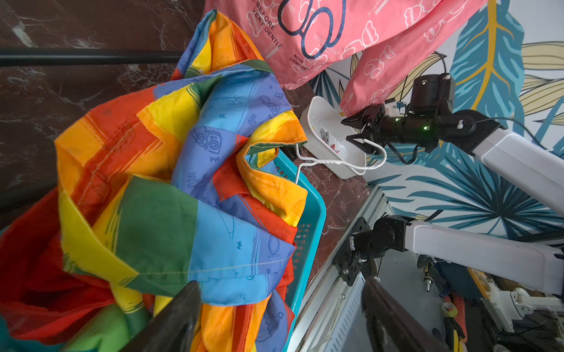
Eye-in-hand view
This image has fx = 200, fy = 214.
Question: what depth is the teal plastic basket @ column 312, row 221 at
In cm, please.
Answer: 34.4 centimeters.

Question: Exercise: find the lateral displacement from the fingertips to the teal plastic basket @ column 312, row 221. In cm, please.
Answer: Right 5.4 centimeters.

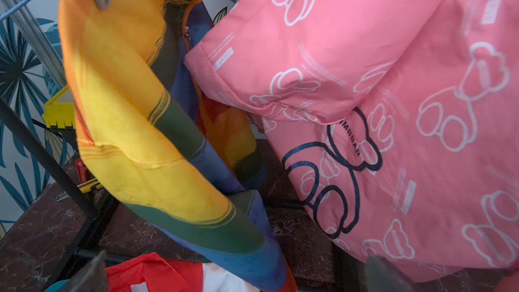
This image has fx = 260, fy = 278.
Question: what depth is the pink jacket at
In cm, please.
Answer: 23.0 centimeters.

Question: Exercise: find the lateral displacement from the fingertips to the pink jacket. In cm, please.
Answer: Right 13.0 centimeters.

